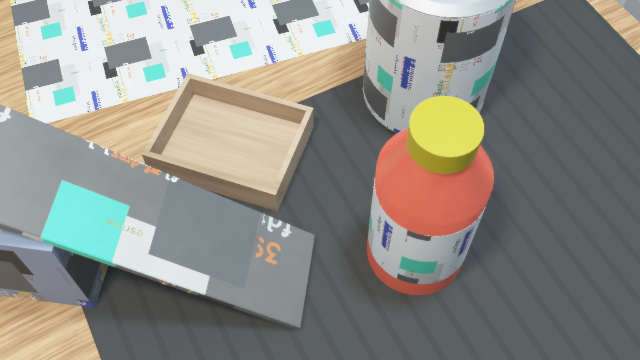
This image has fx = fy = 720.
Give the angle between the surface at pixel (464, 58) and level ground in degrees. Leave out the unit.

90

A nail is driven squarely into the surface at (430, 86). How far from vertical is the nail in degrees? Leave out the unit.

90

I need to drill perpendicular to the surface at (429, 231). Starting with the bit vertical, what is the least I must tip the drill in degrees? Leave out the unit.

90

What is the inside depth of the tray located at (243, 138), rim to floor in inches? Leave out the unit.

0.6

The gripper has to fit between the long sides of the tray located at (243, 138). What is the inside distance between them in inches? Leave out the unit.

2.2

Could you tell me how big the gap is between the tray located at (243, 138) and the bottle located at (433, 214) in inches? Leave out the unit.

2.1

